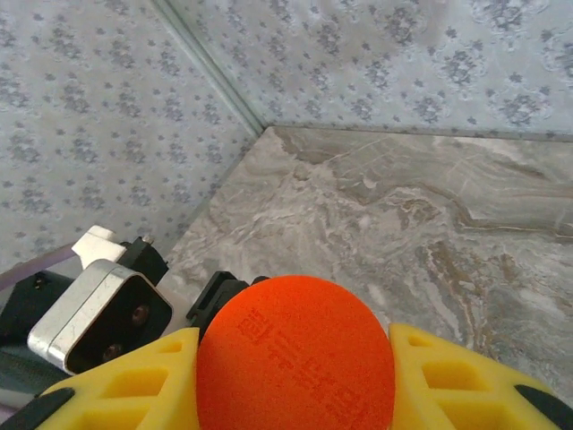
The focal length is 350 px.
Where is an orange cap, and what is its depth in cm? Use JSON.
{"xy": [295, 354], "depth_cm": 8.6}
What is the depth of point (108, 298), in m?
0.132
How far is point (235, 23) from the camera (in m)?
0.595
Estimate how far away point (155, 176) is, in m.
0.712
